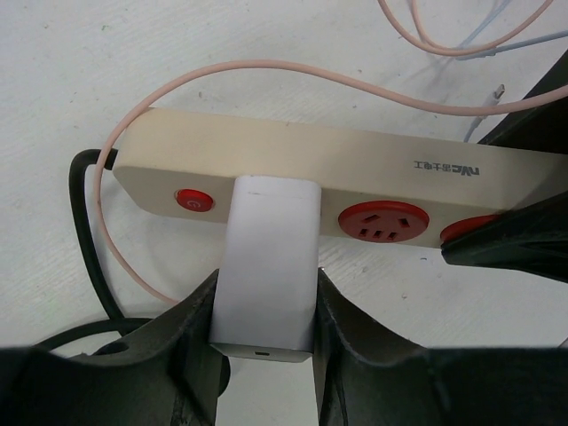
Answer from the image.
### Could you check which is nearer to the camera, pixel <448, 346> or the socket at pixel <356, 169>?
Pretty sure it's the socket at pixel <356, 169>.

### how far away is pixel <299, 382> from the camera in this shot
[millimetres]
229 millimetres from the camera.

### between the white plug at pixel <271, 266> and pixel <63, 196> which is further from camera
Pixel <63, 196>, I'd say.

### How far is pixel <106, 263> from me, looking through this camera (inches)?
Maybe 8.2 inches.

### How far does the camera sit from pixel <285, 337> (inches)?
3.9 inches, roughly.

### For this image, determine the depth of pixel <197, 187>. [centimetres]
Its depth is about 13.5 centimetres.

